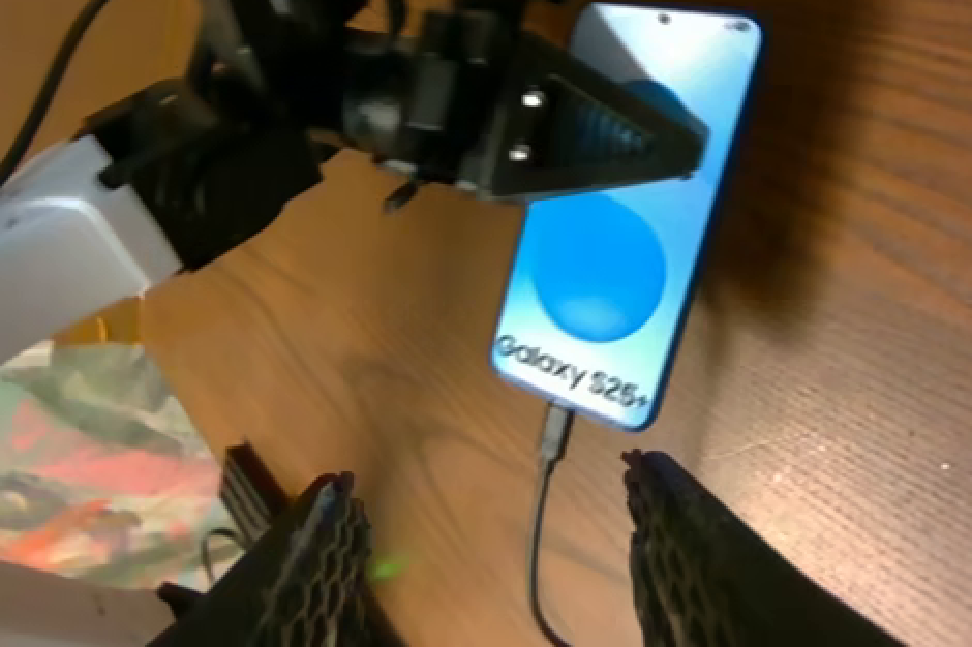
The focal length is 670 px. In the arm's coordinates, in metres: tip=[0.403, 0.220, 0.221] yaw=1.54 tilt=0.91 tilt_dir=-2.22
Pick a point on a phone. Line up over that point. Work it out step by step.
Phone: pixel (602, 282)
Going straight down, the gripper lands at: (910, 386)
Offset right in the picture ≈ -0.081 m
Offset up in the picture ≈ 0.040 m
Picture right, in the arm's axes = (cos(yaw), sin(yaw)) = (cos(1.54), sin(1.54)) = (0.031, 1.000)
Picture up, in the arm's axes = (-sin(yaw), cos(yaw)) = (-1.000, 0.031)
Move = offset right × picture right + offset up × picture up = -0.081 × (0.031, 1.000) + 0.040 × (-1.000, 0.031) = (-0.043, -0.080) m
New position = tip + move = (0.403, 0.220) + (-0.043, -0.080) = (0.360, 0.140) m
Length of the move = √((-0.043)² + (-0.080)²) = 0.091 m
Lined up before the move (within 0.02 m)? 0.091 ≥ 0.02, so no
